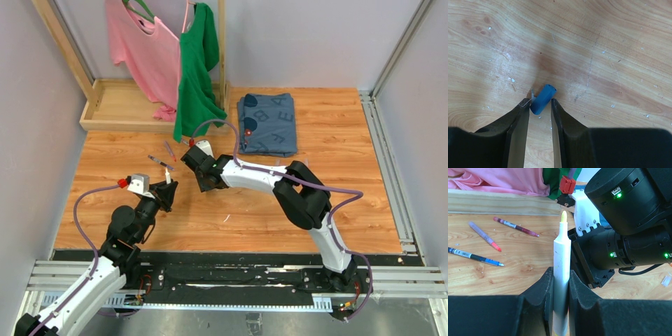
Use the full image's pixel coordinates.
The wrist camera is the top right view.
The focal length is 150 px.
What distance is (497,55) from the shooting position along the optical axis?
0.135m

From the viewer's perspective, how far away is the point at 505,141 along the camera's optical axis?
0.201 ft

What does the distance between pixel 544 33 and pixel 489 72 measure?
0.065 metres

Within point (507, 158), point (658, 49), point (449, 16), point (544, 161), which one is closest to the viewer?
point (507, 158)

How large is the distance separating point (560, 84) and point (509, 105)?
56mm

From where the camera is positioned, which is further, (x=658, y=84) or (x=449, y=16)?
(x=658, y=84)

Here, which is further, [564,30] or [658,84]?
[658,84]

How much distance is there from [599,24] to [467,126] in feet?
0.547

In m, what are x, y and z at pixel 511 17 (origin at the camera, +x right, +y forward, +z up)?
(-0.043, 0.127, 0.058)

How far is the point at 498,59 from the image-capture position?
136mm

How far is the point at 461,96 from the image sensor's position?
143 millimetres

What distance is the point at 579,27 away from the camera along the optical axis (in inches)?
5.29

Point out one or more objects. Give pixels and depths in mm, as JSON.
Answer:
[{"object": "stubby blue pen cap", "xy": [543, 99], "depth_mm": 144}]

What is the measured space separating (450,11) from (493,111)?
0.326ft

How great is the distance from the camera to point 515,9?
0.125m

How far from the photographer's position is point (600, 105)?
0.519ft

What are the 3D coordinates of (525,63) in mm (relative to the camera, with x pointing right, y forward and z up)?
(-32, 139, 20)

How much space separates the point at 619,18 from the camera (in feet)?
0.442
